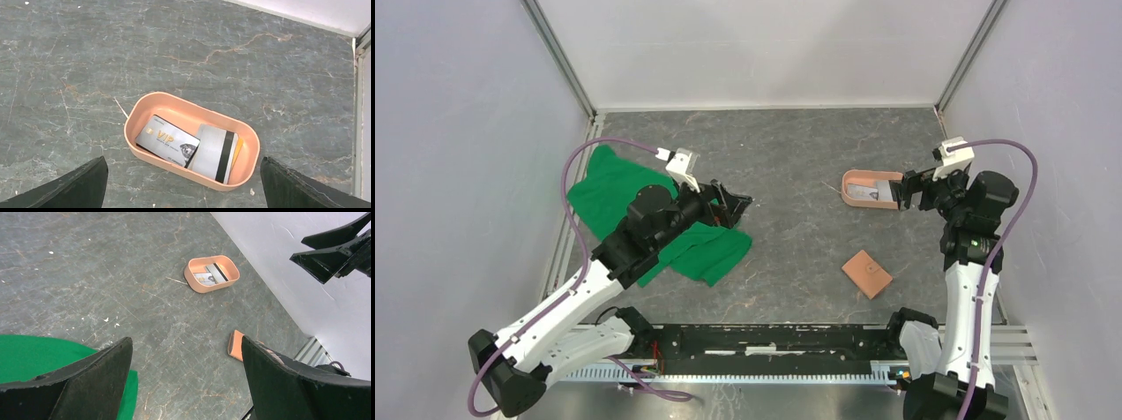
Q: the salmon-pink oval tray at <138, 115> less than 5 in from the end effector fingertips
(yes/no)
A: No
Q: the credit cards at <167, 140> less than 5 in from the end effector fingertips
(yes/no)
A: No
